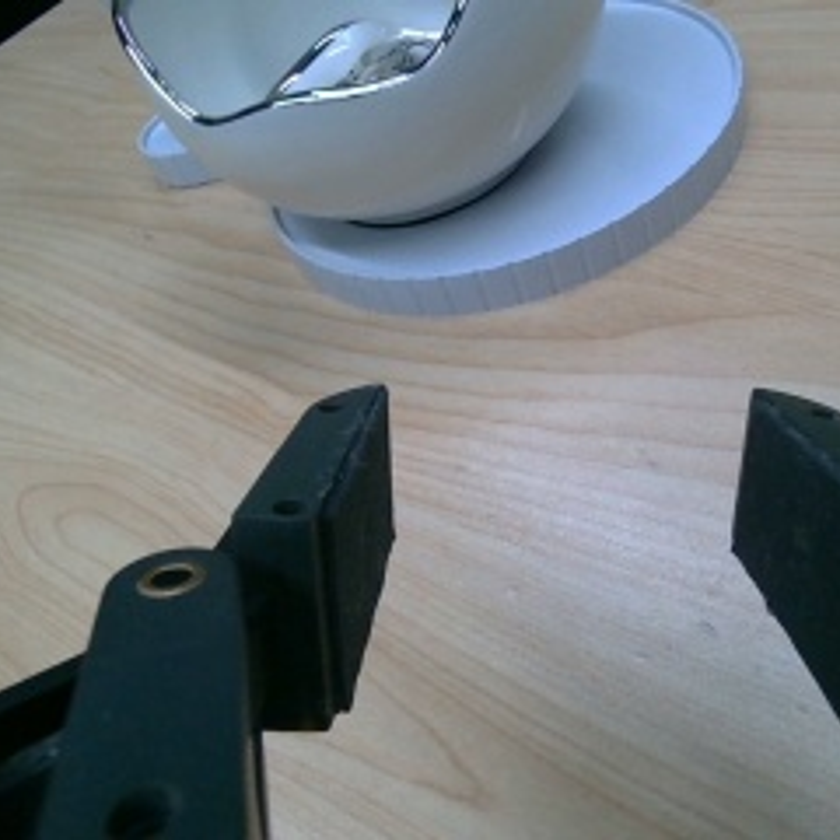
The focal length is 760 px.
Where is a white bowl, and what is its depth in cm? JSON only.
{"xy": [358, 106], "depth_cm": 17.8}
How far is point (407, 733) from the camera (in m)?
0.154
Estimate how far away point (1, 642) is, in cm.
19.7
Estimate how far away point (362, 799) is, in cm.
14.9
